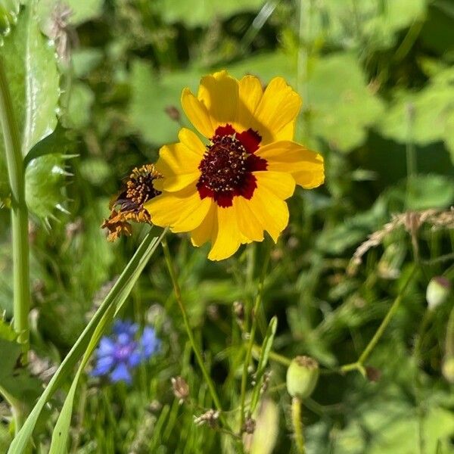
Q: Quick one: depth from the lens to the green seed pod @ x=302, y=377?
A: Roughly 0.297 meters.
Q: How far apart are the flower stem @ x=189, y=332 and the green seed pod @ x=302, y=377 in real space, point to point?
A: About 0.032 meters, straight-line.
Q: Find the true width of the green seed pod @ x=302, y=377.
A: Somewhere near 0.008 meters.
